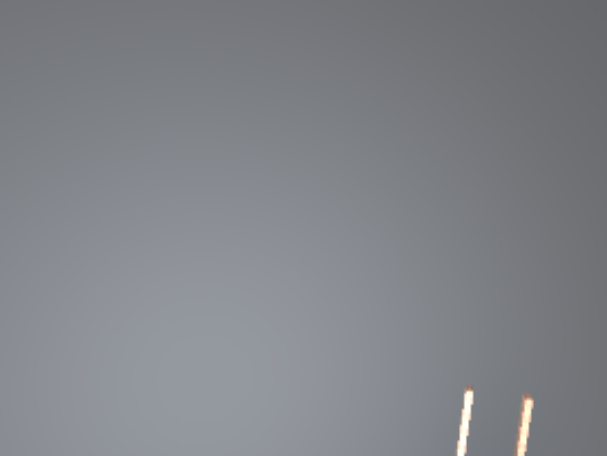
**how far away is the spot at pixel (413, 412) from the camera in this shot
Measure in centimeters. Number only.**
17.6

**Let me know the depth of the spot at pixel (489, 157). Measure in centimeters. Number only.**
17.4

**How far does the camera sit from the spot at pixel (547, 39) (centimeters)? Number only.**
17.2

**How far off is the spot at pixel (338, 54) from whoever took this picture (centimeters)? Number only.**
18.1

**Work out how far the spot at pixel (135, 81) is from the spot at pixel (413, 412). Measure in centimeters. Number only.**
9.4

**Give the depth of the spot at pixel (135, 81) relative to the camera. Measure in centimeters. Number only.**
18.8

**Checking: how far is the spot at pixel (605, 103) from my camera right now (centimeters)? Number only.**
17.0

